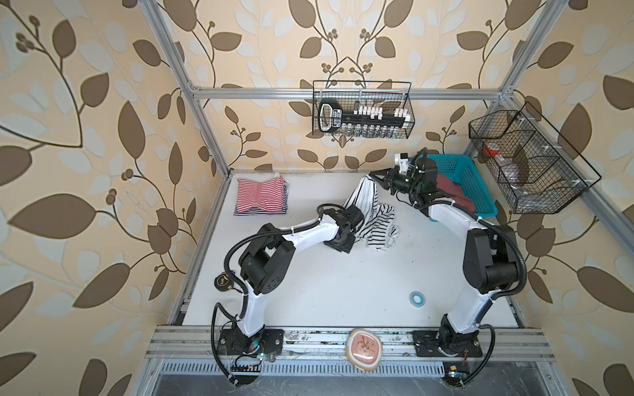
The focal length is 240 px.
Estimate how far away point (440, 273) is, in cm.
90.2
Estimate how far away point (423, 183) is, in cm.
72.8
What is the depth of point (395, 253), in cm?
95.7
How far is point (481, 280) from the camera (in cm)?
50.0
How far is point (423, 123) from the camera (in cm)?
105.2
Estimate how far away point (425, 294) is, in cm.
85.1
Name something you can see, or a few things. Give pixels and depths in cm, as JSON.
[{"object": "blue tape roll", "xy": [416, 298], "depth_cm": 84.5}, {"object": "navy striped folded tank top", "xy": [286, 185], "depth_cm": 116.0}, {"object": "red striped folded tank top", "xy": [269, 196], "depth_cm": 109.8}, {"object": "black tool in basket", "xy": [331, 116], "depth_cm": 85.0}]
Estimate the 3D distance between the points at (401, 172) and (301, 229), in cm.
43.3
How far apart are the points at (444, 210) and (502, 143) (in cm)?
49.0
